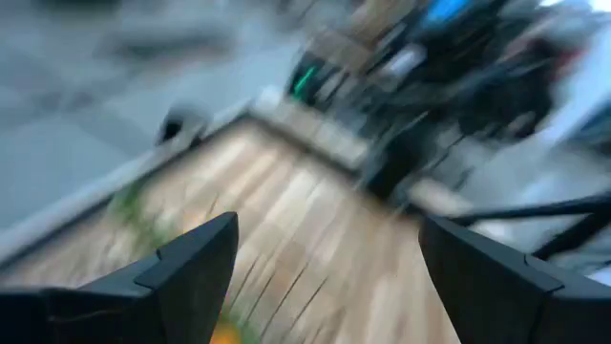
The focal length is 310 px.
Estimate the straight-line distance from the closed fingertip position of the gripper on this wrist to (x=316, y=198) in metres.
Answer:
0.513

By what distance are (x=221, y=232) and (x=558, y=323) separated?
3.07 inches

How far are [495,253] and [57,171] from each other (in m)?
1.784

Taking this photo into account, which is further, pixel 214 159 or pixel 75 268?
pixel 214 159

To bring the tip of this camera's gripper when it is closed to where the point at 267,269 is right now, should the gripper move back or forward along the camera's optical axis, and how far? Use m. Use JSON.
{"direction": "forward", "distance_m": 0.350}

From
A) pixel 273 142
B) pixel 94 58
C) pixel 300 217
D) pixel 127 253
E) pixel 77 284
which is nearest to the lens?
pixel 77 284

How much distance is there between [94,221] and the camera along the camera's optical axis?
413mm

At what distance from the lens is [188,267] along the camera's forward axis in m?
0.068

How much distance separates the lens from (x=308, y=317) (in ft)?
1.400

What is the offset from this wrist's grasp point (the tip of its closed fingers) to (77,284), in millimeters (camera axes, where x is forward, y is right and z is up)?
(237, -271, -105)

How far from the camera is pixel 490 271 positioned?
0.073 m

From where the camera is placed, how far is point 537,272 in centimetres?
6.5

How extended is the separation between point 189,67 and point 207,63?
0.225 metres

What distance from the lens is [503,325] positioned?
70 millimetres

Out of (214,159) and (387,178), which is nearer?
(214,159)

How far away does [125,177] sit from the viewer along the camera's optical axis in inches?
18.59

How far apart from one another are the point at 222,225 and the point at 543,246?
0.755 metres

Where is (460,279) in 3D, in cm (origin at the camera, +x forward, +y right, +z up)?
(8.4, 4.2, -2.9)

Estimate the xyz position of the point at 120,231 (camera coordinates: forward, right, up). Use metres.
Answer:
(0.416, -0.253, -0.077)

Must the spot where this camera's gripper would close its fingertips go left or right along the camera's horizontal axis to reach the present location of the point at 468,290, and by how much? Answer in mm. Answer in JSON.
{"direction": "right", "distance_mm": 32}

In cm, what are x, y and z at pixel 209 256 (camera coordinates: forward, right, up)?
(7.9, -2.5, -2.1)

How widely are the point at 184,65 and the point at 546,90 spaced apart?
8.741ft

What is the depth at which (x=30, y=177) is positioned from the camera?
1334 mm

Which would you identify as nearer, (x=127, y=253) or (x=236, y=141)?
(x=127, y=253)

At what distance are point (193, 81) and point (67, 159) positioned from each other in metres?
1.182

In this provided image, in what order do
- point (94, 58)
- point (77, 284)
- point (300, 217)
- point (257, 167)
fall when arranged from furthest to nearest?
1. point (94, 58)
2. point (257, 167)
3. point (300, 217)
4. point (77, 284)

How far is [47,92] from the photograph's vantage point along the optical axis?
175.0cm
